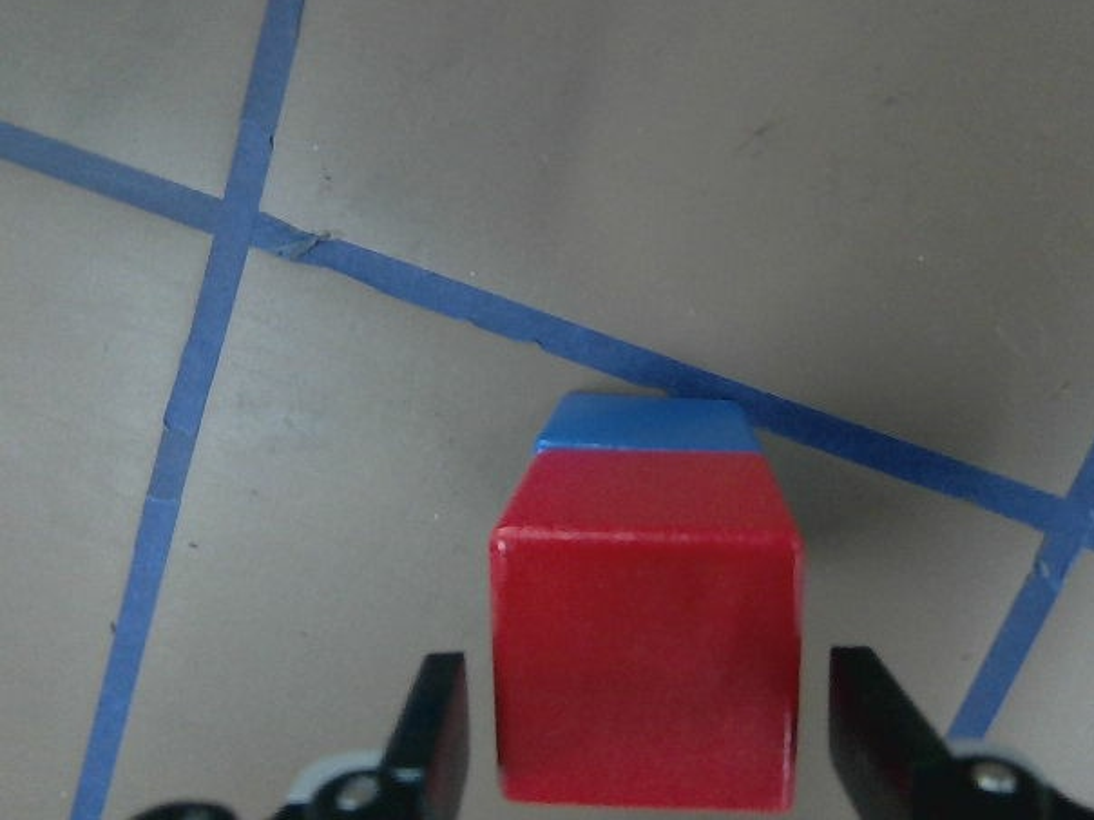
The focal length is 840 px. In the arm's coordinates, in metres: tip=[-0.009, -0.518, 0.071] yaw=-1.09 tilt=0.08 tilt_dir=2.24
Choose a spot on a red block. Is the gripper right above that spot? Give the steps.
Red block: pixel (645, 567)
Going straight down, the gripper lands at: (645, 688)
Offset right in the image ≈ 0.001 m
Offset up in the image ≈ 0.032 m
Image right, in the arm's axes = (cos(yaw), sin(yaw)) = (cos(-1.09), sin(-1.09)) = (0.462, -0.887)
Image up, in the arm's axes = (-sin(yaw), cos(yaw)) = (0.887, 0.462)
Move = offset right × image right + offset up × image up = 0.001 × (0.462, -0.887) + 0.032 × (0.887, 0.462) = (0.029, 0.014) m
Goal = tip + move = (-0.009, -0.518) + (0.029, 0.014) = (0.020, -0.504) m
Distance to move = √(0.029² + 0.014²) = 0.032 m
Lined up (within 0.02 m)? 0.032 ≥ 0.02, so no
